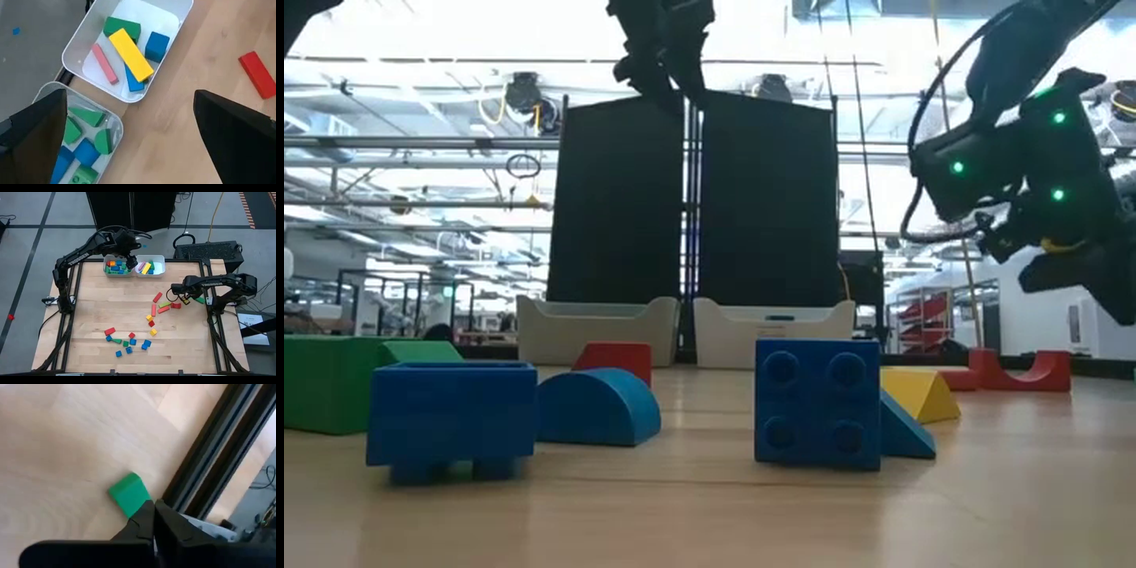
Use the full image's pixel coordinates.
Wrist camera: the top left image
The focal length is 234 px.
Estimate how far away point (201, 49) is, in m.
0.404
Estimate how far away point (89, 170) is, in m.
0.354
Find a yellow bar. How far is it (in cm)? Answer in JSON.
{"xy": [131, 54], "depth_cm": 36.6}
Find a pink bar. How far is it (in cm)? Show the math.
Location: (105, 64)
Opposite edges: (93, 45), (115, 84)
Apparent span = √((115 - 93)² + (84 - 45)²) = 45 px
Real span ≈ 7.6 cm
Distance from the camera = focal length · real span / apparent span = 234 · 7.6 / 45 = 39.5 cm
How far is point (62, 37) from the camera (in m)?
1.312
